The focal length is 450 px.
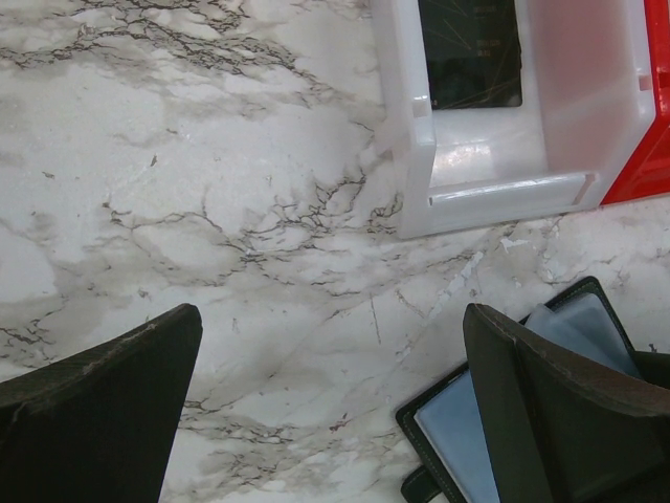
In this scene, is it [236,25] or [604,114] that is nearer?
[604,114]

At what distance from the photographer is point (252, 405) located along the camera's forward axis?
0.270 metres

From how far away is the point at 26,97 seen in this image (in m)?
0.251

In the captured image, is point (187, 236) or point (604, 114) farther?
point (187, 236)

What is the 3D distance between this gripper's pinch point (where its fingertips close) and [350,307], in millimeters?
126

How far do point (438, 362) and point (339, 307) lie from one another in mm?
72

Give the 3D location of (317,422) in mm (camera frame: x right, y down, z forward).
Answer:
(-10, 104, 275)

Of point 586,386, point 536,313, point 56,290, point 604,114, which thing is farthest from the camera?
point 536,313

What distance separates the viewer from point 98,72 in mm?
254

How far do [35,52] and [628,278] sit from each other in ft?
1.254

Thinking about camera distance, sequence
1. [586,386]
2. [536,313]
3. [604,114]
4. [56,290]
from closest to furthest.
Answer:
1. [586,386]
2. [604,114]
3. [56,290]
4. [536,313]

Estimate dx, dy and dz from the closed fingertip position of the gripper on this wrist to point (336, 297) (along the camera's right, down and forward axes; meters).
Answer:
(0.001, 0.007, 0.124)

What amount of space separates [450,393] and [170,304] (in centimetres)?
17.5

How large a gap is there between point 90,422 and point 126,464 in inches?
0.77

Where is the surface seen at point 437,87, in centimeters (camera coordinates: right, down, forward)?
(6.1, -9.8, 27.0)

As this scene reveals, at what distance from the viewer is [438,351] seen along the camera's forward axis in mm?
281

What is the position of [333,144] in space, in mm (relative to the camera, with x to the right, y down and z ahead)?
(-1, -63, 269)

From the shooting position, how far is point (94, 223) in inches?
10.12

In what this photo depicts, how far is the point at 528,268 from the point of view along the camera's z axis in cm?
28.6

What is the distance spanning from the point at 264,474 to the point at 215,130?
0.205 m

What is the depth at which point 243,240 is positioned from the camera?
266 millimetres

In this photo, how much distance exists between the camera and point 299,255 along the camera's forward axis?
0.885 ft

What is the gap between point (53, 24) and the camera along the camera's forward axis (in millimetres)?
251

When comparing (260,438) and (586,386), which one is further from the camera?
(260,438)

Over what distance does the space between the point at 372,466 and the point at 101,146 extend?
0.808ft

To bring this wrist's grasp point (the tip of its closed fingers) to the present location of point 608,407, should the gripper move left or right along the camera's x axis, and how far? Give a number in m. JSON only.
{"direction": "right", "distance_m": 0.042}

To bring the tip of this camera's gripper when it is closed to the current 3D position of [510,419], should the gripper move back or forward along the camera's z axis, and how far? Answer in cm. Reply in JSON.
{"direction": "back", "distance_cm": 4.2}
